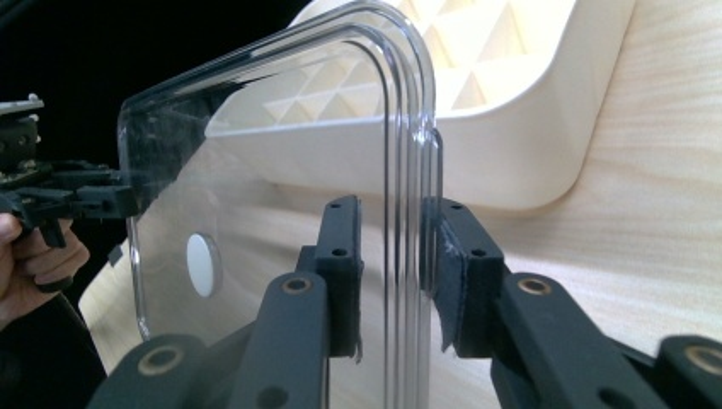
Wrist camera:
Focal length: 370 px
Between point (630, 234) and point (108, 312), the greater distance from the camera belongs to point (108, 312).
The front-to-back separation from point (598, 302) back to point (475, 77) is 2.2 inches.
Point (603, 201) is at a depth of 6.7 inches.
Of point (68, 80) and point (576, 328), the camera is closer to point (576, 328).
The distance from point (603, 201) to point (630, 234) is 0.8 inches.
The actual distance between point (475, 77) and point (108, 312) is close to 17.7 inches.
